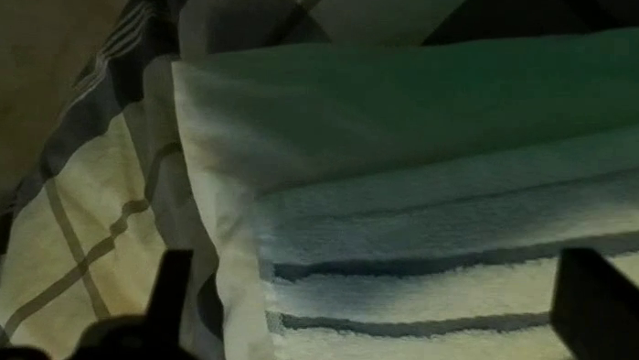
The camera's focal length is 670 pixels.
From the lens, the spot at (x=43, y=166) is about 467 mm away.
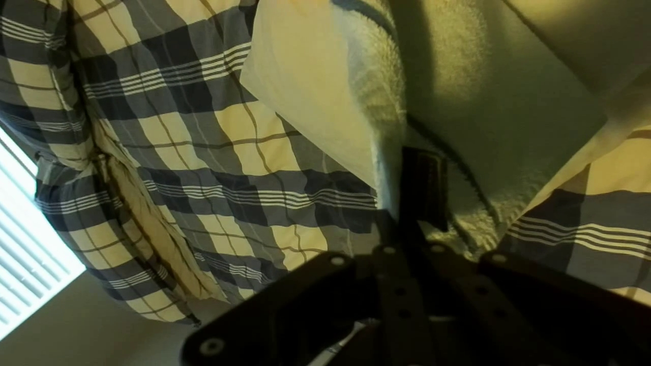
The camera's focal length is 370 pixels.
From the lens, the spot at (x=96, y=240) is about 1156 mm away.
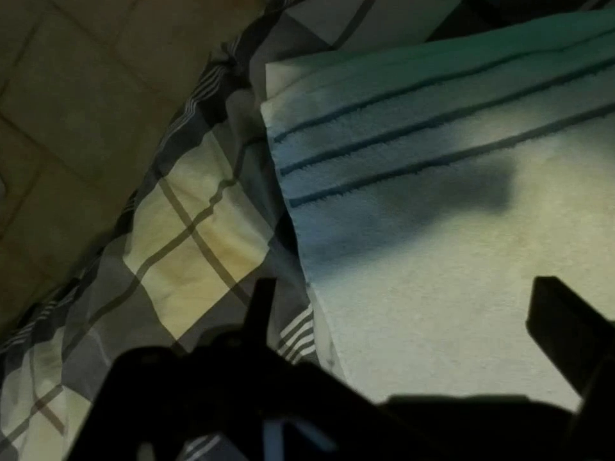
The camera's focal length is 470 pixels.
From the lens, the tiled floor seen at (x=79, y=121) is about 1133 mm away.
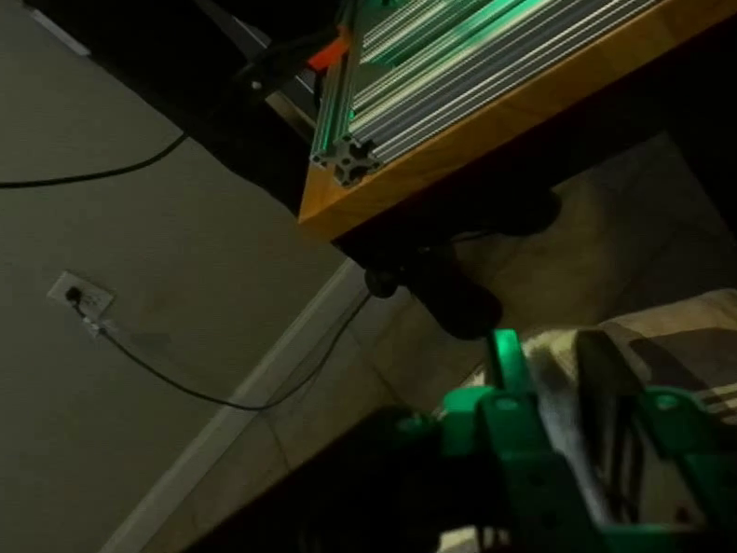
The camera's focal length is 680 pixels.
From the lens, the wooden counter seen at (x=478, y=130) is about 429 mm away.
